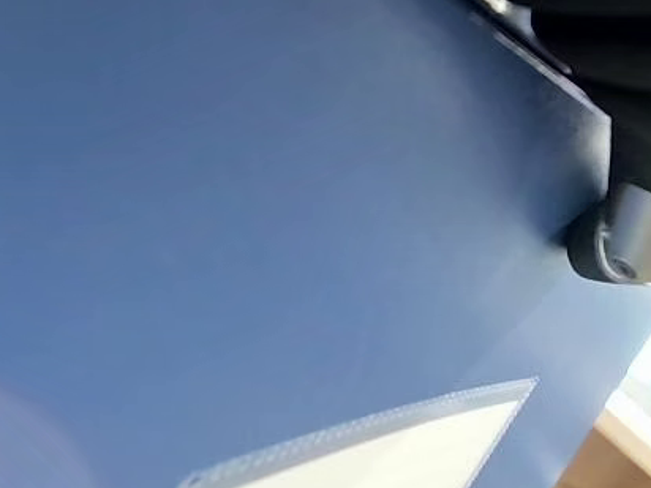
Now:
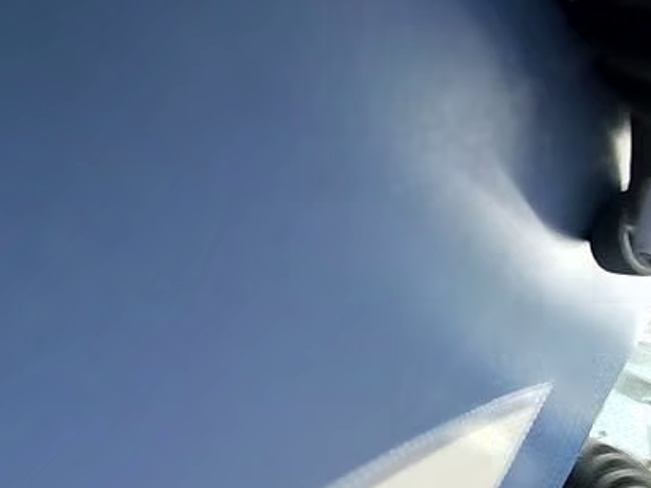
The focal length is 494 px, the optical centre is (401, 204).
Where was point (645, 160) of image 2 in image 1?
on the gripper
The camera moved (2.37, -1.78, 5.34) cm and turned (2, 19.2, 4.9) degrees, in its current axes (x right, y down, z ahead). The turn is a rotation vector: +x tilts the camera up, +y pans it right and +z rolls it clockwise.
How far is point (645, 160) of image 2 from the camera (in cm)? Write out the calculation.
Match in image 1: it moves with the camera, so can't triangulate
Estimated depth ≈ 9.8 cm
